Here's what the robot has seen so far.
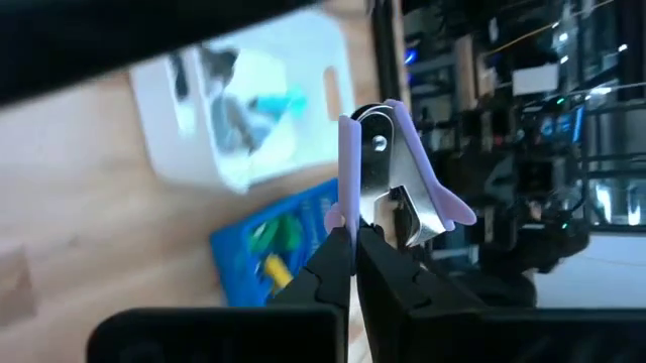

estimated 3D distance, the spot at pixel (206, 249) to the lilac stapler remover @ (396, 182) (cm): 22
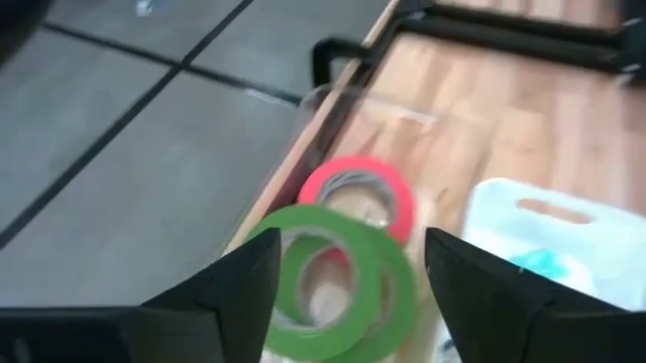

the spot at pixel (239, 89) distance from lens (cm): 169
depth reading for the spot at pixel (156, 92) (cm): 173
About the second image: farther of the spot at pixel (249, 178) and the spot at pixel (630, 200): spot at pixel (249, 178)
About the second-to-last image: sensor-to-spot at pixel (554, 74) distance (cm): 206
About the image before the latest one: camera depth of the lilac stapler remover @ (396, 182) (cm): 11
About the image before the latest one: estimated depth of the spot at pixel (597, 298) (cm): 330
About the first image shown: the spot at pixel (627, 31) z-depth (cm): 283
